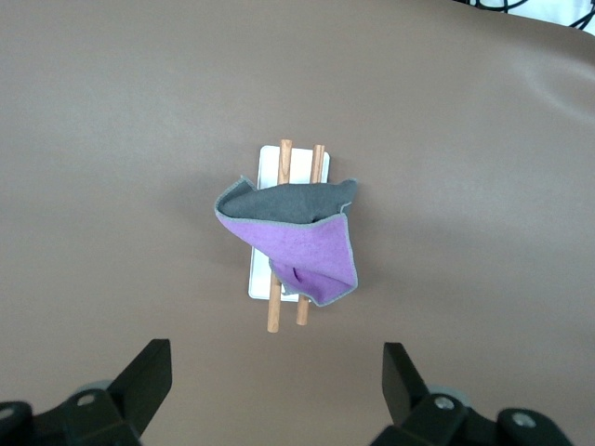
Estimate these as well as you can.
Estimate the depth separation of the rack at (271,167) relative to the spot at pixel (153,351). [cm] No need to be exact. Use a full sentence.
Taking the spot at pixel (153,351) as the reference, the rack at (271,167) is farther away by 42cm.
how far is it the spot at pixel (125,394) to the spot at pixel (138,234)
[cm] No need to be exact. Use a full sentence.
The actual distance between the spot at pixel (125,394) and the spot at pixel (138,234) is close to 49cm.
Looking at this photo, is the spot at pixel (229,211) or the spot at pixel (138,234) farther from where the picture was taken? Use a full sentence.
Of the spot at pixel (229,211) and the spot at pixel (138,234), the camera is farther from the spot at pixel (138,234).
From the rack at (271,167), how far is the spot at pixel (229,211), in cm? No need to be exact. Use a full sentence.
The spot at pixel (229,211) lies at a distance from the rack at (271,167) of about 15cm.
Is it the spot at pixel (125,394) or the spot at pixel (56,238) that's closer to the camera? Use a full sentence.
Weighing the spot at pixel (125,394) against the spot at pixel (56,238) for camera distance, the nearer is the spot at pixel (125,394).
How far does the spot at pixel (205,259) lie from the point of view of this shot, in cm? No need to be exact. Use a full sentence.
Along the camera's viewing axis, the spot at pixel (205,259) is 57cm out.
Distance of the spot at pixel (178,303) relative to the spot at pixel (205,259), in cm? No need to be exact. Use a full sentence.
The segment joining the spot at pixel (205,259) and the spot at pixel (178,303) has a length of 9cm.
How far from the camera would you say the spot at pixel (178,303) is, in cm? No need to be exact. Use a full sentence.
Seen from the camera, the spot at pixel (178,303) lies at a depth of 58cm.
